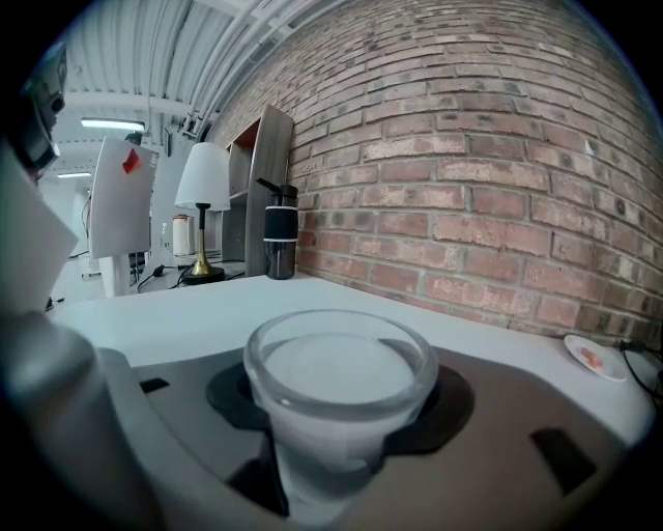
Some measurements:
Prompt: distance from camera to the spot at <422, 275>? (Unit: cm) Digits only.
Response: 29.5

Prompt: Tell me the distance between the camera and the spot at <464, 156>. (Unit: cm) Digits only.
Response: 21.5

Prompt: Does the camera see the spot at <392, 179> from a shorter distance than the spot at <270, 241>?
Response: yes

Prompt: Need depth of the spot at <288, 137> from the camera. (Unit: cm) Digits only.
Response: 47.9

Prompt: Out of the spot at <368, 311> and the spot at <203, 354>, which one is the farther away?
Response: spot at <368, 311>

